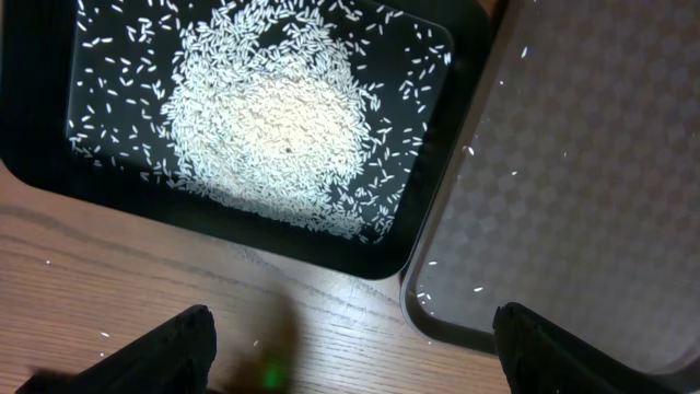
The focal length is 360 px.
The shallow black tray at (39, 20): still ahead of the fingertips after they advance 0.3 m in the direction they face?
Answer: no
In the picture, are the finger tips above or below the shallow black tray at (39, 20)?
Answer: below
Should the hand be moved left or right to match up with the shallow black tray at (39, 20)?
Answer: left
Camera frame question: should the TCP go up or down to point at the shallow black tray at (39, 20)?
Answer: up
